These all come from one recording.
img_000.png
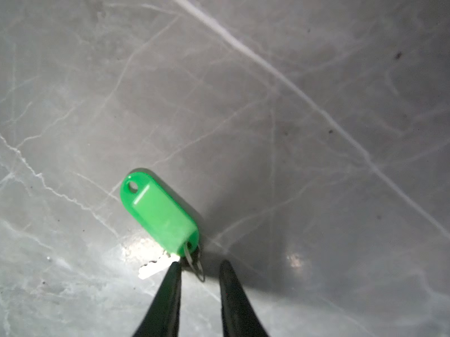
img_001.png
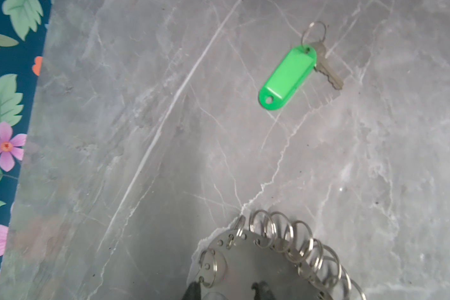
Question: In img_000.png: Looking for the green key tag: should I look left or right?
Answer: left

